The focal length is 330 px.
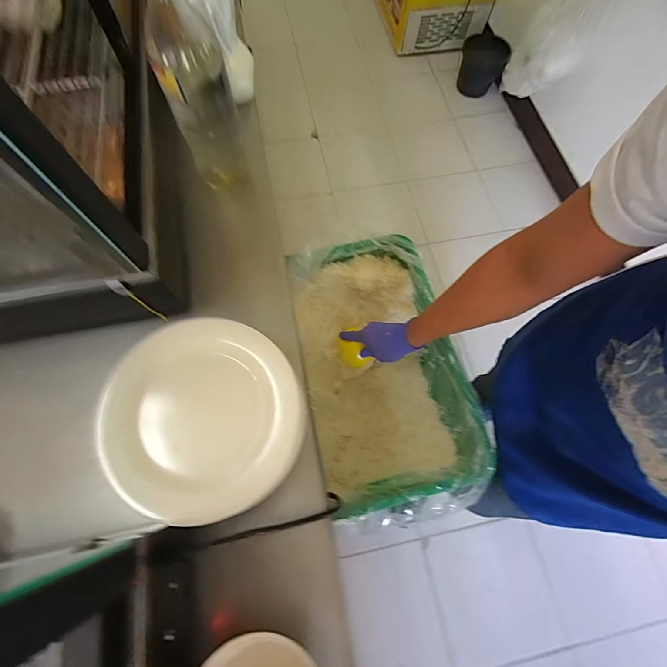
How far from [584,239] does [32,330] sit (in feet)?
2.23

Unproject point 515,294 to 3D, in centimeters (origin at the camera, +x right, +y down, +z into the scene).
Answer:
(22.5, -4.9, 41.2)

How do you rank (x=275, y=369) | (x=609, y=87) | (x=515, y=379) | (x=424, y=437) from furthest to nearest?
(x=609, y=87) → (x=424, y=437) → (x=515, y=379) → (x=275, y=369)

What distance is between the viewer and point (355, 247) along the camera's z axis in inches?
27.96

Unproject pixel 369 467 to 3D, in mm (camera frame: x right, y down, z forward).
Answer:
(77, 285, 711)

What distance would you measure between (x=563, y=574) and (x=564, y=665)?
9.99 inches

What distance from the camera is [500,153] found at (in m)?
1.69

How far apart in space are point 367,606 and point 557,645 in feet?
2.04

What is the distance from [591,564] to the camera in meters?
1.20

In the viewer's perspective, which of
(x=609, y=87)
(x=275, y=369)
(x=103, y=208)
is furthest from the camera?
(x=609, y=87)

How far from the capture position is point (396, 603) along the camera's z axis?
3.795 ft

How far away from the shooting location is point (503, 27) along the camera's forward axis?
1.89m

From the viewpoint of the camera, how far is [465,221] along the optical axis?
1663 mm

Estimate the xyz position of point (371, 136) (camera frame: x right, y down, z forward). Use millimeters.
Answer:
(191, -1000, 1688)

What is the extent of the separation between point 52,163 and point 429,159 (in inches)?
68.35

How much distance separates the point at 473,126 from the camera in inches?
69.36

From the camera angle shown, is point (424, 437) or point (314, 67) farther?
point (314, 67)

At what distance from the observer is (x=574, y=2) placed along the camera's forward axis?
1123mm

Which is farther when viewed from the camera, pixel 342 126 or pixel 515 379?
pixel 342 126

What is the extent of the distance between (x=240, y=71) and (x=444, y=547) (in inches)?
62.45

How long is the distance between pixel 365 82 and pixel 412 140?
1.369 feet

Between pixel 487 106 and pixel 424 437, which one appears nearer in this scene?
pixel 424 437

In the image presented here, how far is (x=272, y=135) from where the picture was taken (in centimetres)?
159.4
